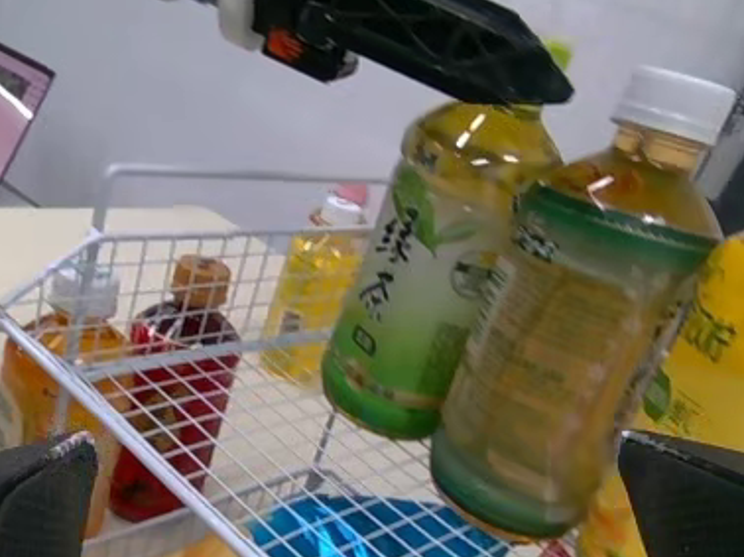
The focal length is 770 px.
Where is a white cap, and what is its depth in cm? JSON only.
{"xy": [664, 101], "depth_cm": 21.8}
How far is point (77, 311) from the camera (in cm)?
26.7
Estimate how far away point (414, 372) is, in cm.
28.6
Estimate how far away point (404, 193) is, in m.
0.260
